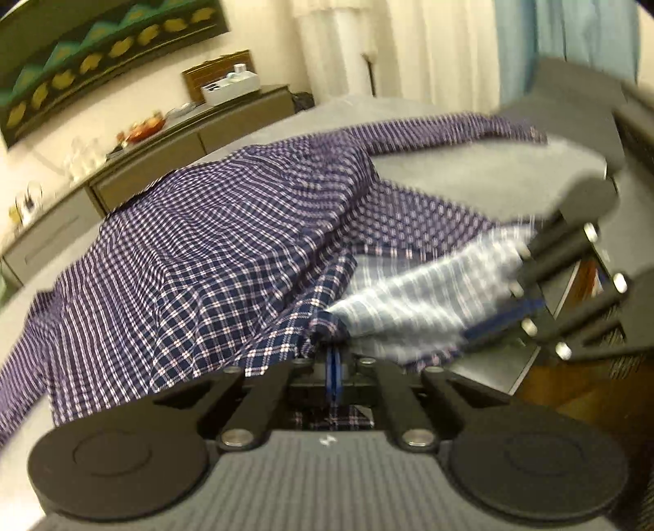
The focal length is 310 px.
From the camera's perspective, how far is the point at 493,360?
0.181 m

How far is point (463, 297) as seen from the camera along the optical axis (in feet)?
0.650

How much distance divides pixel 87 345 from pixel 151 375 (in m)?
0.128

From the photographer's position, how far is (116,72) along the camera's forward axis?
101.5 cm

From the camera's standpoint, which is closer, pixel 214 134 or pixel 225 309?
pixel 225 309

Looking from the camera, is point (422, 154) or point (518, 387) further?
point (422, 154)

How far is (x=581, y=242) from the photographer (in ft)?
0.458

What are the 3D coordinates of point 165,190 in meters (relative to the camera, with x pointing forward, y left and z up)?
(0.489, 0.296, 0.161)

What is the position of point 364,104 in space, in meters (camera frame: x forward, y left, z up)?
(0.682, -0.093, 0.440)

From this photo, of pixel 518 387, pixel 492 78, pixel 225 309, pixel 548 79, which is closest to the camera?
pixel 518 387

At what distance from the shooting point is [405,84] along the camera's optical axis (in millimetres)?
1510

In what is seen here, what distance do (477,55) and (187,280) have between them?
162.8 cm

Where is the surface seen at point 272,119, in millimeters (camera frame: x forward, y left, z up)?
(1452, 295, 845)

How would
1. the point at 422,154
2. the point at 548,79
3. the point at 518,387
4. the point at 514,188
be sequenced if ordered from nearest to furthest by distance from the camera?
the point at 518,387, the point at 514,188, the point at 422,154, the point at 548,79

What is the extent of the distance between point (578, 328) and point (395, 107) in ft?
2.150

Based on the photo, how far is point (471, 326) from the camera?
0.187 m

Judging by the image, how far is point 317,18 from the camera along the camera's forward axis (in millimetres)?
1254

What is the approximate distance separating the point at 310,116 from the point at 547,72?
1169mm

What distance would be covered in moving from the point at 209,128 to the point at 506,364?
152.0 centimetres

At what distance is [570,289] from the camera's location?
0.658 ft

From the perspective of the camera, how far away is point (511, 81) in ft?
3.478

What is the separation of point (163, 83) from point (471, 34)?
1651mm
